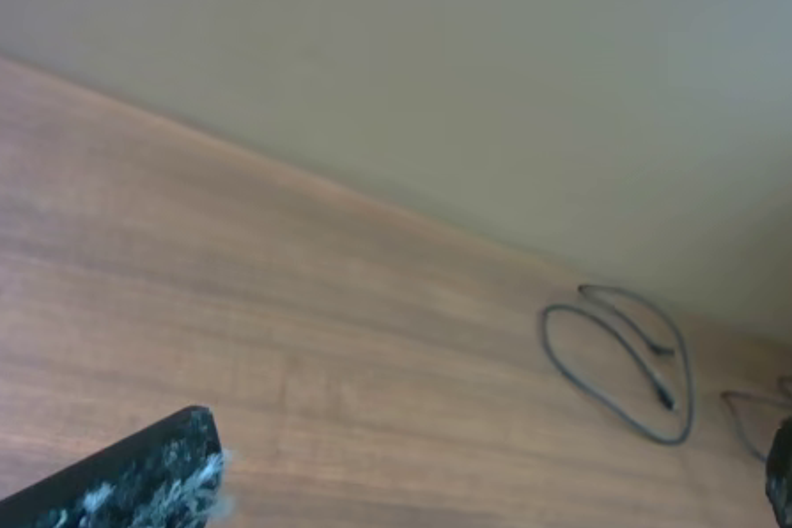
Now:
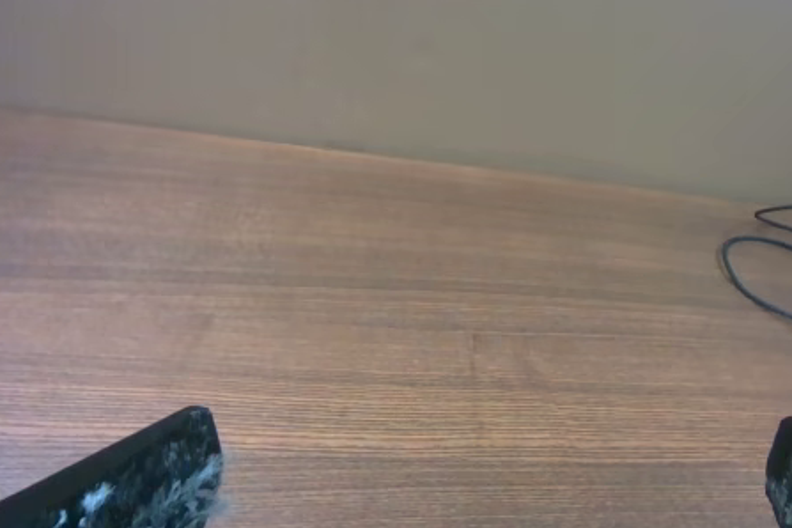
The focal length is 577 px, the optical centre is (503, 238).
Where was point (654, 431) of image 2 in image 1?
[440, 478]
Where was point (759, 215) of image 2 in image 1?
[581, 288]
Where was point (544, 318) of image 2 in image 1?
[365, 352]
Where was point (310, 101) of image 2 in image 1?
[174, 72]
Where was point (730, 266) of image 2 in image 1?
[546, 330]
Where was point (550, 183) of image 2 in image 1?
[403, 215]
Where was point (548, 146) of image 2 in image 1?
[410, 179]
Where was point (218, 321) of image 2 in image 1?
[7, 297]
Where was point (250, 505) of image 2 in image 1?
out of view
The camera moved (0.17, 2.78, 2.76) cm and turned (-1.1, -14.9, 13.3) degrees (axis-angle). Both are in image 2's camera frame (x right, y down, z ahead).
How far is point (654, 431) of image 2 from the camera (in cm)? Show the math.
Match in image 1: (440, 478)
Lens distortion: small
With the camera's turn undone = (440, 478) rotated by (1.1, 14.9, -13.3) degrees = (646, 460)
Parallax in y = 460 - 431 = 29 px
Pixels from centre = 460 - 238 = 222 px
Depth = (focal length * move down - pixels from centre * move ahead) / parallax = (577 * 2.78 - 222 * 2.76) / 29 = (1604.06 - 612.72) / 29 = 991.34 / 29 = 34.2 cm
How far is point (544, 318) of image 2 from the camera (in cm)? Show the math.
Match in image 1: (365, 352)
Lens distortion: small
With the camera's turn undone = (365, 352) rotated by (1.1, 14.9, -13.3) degrees = (544, 349)
Parallax in y = 349 - 318 = 31 px
Pixels from centre = 349 - 238 = 111 px
Depth = (focal length * move down - pixels from centre * move ahead) / parallax = (577 * 2.78 - 111 * 2.76) / 31 = (1604.06 - 306.36) / 31 = 1297.7 / 31 = 41.9 cm
